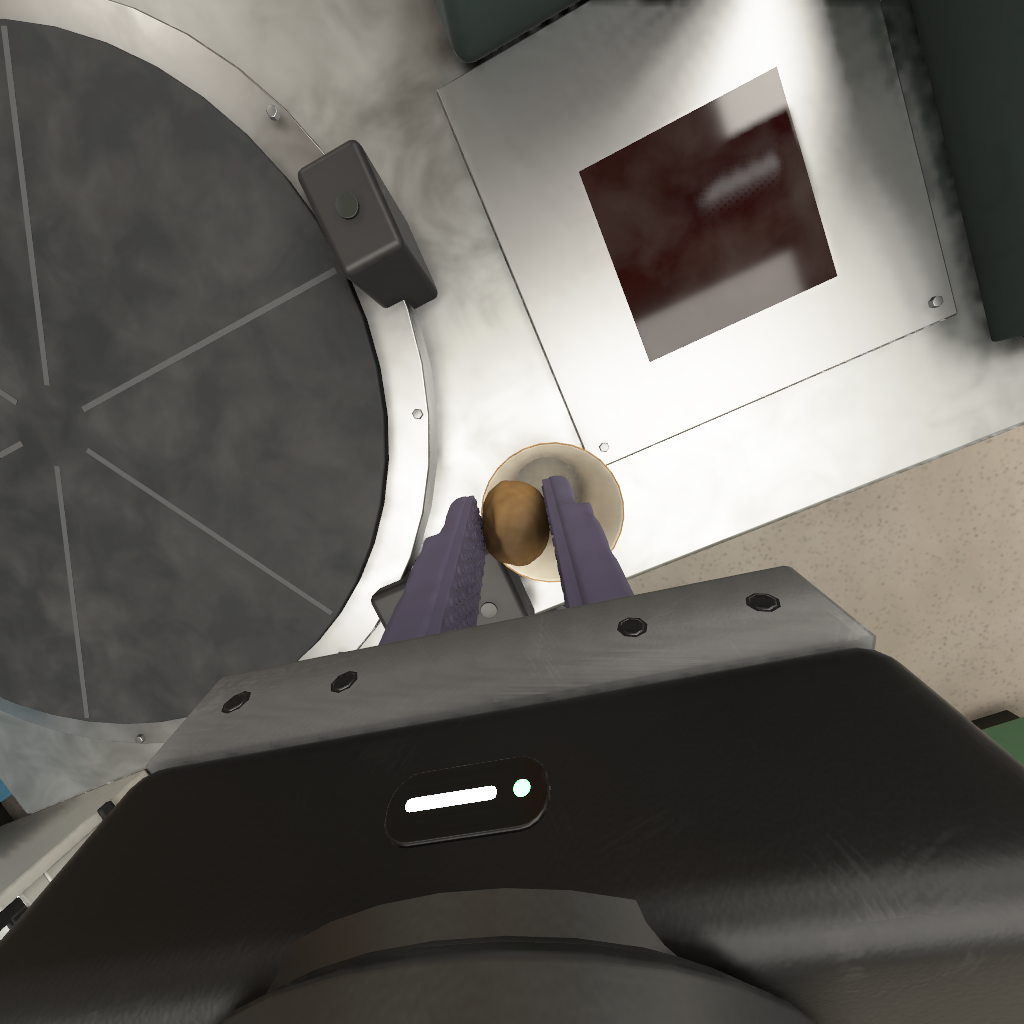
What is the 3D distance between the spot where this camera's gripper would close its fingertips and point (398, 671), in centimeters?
12.1

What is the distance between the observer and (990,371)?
11.88 inches

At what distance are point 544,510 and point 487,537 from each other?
0.027 m

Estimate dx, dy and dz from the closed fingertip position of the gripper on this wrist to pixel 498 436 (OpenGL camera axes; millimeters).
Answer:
(-12, 61, -144)

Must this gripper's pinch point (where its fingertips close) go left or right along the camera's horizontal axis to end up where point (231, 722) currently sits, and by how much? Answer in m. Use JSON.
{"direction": "left", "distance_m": 0.048}

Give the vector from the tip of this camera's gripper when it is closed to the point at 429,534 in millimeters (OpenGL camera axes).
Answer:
(-72, -20, -163)

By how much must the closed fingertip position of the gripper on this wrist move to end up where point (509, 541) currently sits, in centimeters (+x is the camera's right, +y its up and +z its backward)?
(-0.2, -1.3, 2.1)

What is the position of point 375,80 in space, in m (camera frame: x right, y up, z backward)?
(-0.097, 0.305, -0.287)

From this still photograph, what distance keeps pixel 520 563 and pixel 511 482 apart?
35mm

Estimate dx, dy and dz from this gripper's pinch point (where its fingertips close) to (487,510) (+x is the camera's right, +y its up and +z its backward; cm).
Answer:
(-1.1, 0.0, 1.3)

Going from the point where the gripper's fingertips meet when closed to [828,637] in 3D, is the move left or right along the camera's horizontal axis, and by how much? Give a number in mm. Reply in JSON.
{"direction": "right", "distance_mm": 43}

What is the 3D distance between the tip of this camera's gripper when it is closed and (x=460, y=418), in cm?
16.7

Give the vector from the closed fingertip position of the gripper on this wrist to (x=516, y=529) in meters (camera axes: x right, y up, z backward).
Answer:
(0.001, -0.008, 0.022)

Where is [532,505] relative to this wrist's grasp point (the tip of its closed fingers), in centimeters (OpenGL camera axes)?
(0.8, 0.2, 1.8)

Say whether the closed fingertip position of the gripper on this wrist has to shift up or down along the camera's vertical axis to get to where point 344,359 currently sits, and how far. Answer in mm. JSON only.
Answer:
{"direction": "up", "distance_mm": 107}

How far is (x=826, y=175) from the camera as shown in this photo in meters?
0.279

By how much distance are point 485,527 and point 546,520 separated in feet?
0.086

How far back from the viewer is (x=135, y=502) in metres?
0.314

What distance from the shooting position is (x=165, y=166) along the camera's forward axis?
268 millimetres

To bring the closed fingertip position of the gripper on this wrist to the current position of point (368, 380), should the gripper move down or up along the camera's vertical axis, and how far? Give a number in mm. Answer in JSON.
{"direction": "up", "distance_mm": 93}
